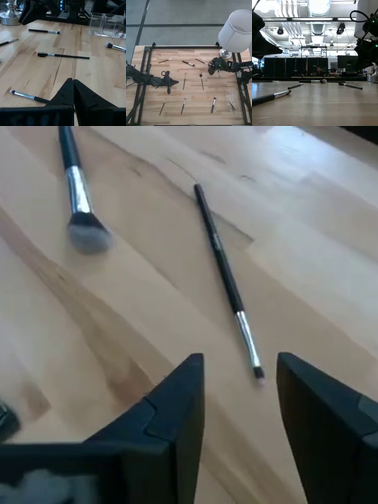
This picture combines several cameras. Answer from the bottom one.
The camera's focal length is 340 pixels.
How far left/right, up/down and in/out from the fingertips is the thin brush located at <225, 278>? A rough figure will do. 0 centimetres left, then 0 centimetres up, then 10 centimetres forward.
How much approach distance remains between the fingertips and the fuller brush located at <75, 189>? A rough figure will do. Around 15 centimetres.
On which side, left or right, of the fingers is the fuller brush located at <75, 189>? Left.
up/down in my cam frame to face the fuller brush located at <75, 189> Up.
